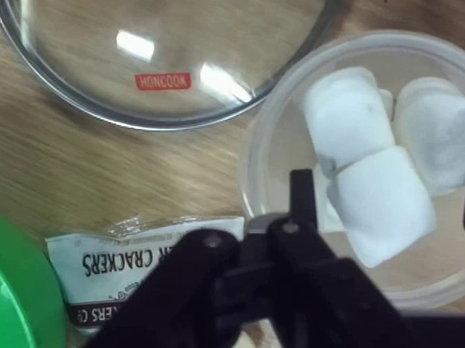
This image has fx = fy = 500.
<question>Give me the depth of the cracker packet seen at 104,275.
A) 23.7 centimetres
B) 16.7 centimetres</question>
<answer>A</answer>
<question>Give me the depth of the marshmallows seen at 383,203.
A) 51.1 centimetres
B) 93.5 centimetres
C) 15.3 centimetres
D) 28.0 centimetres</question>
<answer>C</answer>
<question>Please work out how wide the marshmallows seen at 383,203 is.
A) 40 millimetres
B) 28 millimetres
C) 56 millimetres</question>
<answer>B</answer>
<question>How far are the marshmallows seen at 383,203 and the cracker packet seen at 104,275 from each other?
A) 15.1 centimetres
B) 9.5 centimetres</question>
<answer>A</answer>
